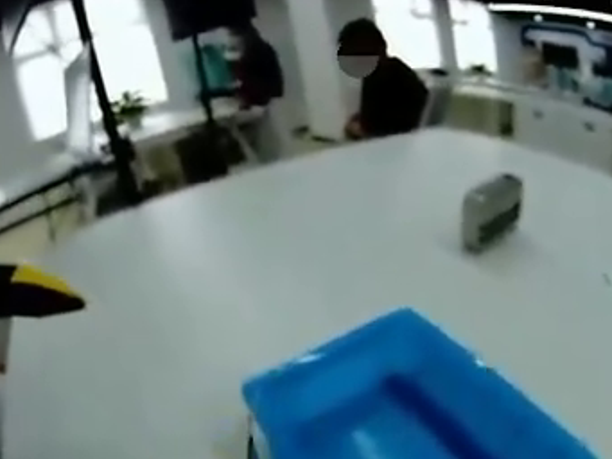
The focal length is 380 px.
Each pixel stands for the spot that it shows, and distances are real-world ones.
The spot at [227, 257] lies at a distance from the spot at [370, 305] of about 0.196m.
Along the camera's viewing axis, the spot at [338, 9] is 3.347m out.
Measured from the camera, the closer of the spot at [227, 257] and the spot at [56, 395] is the spot at [56, 395].
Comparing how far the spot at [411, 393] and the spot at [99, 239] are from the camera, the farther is the spot at [99, 239].
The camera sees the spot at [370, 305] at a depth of 0.337m.
